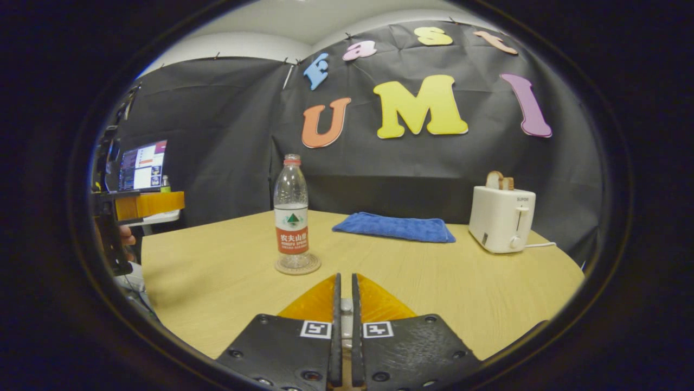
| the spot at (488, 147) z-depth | 40 centimeters. |
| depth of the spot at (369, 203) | 70 centimeters. |
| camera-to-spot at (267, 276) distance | 25 centimeters. |
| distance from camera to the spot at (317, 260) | 32 centimeters. |
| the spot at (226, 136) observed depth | 84 centimeters. |
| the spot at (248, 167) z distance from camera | 96 centimeters. |
